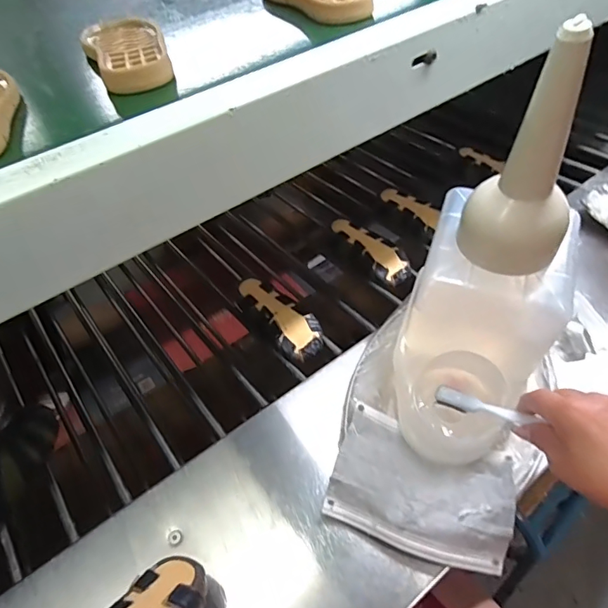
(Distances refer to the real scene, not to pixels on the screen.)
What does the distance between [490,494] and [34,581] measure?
45.2 centimetres

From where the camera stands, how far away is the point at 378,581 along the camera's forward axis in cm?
42.1

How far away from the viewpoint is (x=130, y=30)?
1.491ft

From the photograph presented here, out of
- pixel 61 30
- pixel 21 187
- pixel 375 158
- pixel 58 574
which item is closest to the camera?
pixel 21 187

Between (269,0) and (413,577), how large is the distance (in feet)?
2.00

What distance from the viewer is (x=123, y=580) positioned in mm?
420

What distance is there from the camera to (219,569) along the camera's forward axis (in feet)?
2.41

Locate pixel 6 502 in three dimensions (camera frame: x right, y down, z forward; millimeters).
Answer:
(-339, 227, 494)

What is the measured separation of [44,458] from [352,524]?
1.223 feet

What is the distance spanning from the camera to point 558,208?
1.332 feet

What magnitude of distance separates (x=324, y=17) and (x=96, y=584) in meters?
0.59

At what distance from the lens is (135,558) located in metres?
0.43

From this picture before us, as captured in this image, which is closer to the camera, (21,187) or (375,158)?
(21,187)

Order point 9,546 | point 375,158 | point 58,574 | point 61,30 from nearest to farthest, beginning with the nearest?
point 58,574
point 9,546
point 61,30
point 375,158

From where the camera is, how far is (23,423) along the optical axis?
1.733 feet

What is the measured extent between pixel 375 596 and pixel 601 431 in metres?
0.24

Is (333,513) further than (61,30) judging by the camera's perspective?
No

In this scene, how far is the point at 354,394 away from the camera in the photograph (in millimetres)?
530

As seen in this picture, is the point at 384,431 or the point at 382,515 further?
the point at 384,431

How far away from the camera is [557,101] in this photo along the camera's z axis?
33.8 centimetres

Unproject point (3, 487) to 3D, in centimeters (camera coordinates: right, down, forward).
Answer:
(-34.5, 21.0, 49.6)

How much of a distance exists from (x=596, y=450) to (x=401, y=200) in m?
0.55

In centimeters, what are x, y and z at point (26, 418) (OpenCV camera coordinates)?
(-34.0, 14.1, 53.1)
